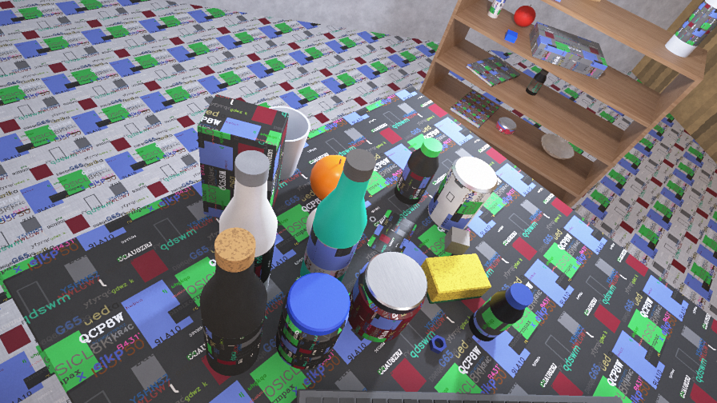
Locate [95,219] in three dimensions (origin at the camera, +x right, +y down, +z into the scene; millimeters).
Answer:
(-976, 67, 1523)

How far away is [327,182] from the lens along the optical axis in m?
0.607

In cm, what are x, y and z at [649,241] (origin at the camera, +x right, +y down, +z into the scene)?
(156.2, 21.3, 220.2)

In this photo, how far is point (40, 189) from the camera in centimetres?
154.4

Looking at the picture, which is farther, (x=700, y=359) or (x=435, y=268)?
(x=700, y=359)

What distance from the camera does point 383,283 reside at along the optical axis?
474 mm

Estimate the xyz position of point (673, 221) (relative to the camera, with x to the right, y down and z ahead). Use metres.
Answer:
(1.815, 0.113, 2.364)

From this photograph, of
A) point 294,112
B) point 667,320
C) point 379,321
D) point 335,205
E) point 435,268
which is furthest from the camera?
point 667,320

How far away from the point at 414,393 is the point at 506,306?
0.504ft

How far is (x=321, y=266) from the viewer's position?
0.504 meters

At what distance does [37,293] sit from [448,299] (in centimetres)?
51.2

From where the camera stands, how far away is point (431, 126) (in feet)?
2.789

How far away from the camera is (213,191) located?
1.797 feet

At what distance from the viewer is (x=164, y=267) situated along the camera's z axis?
526 mm

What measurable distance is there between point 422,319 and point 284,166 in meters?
0.304

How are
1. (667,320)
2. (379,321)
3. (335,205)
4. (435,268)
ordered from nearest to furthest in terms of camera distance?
(335,205)
(379,321)
(435,268)
(667,320)

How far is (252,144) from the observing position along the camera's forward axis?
1.557 feet

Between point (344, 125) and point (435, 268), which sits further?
point (344, 125)

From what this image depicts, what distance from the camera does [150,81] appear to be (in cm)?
205.1

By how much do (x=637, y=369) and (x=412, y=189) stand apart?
422mm

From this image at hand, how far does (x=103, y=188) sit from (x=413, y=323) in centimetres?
152.1

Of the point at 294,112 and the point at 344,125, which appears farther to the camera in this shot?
the point at 344,125

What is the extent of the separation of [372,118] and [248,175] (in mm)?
500
